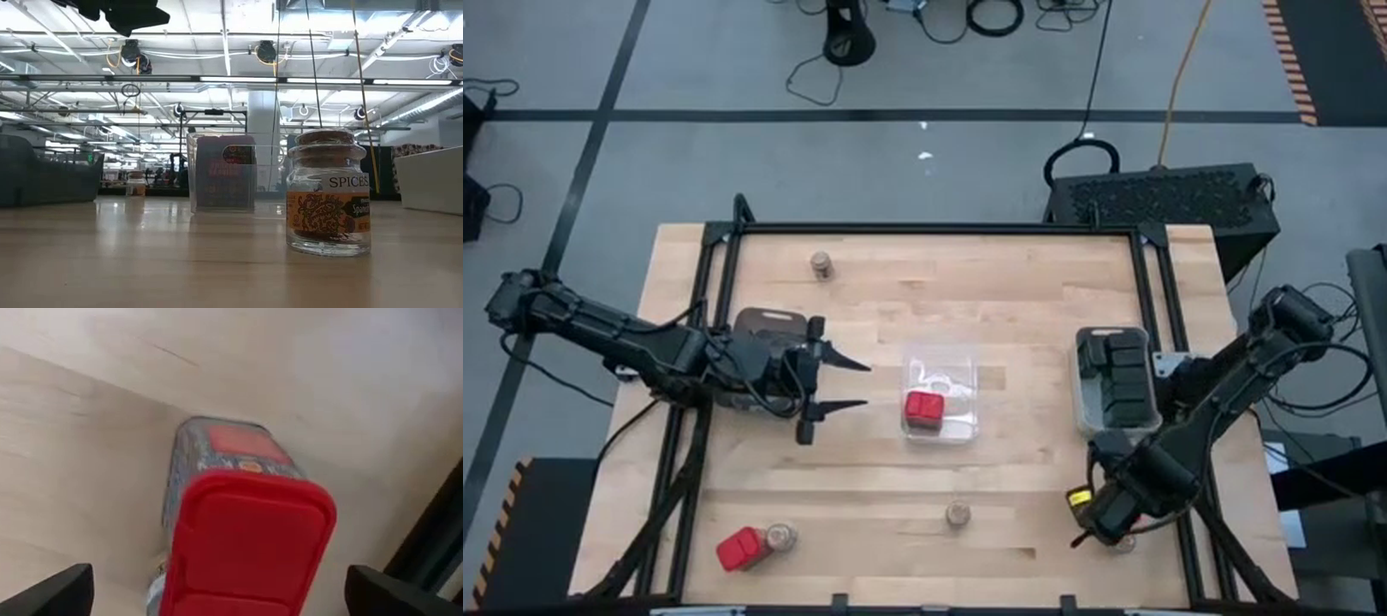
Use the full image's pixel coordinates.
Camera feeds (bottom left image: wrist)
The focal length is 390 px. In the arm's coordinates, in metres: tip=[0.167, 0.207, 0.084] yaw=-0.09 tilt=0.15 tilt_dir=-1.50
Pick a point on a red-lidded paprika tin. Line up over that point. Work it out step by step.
Red-lidded paprika tin: at (244, 558)
Where the gripper would land: (216, 559)
Gap right in the picture ≈ 0.009 m
Gap up in the picture ≈ 0.000 m
Picture right, in the arm's axes = (cos(yaw), sin(yaw)) = (cos(-0.09), sin(-0.09)) = (0.996, -0.090)
Picture up, in the arm's axes = (-sin(yaw), cos(yaw)) = (0.090, 0.996)
Move = gap right · picture right + gap up · picture up = 0.009 · (0.996, -0.090) + 0.000 · (0.090, 0.996) = (0.009, -0.001) m
Target = tip + move = (0.167, 0.207) + (0.009, -0.001) = (0.176, 0.206) m
Distance to move = √(0.009² + (-0.001)²) = 0.009 m
Lined up before the move (within 0.02 m)? 0.009 < 0.02, so yes
